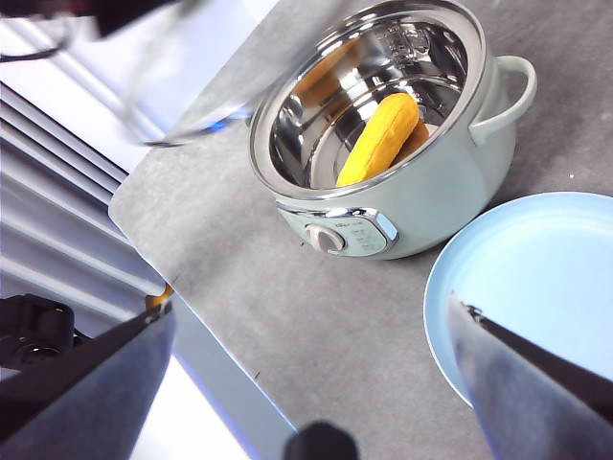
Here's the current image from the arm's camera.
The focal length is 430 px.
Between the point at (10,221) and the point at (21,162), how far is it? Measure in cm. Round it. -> 19 centimetres
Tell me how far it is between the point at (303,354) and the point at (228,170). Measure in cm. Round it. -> 35 centimetres
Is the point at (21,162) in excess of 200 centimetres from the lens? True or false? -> false
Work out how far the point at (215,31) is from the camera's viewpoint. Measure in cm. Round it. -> 147 centimetres
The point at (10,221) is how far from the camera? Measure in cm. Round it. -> 135 centimetres
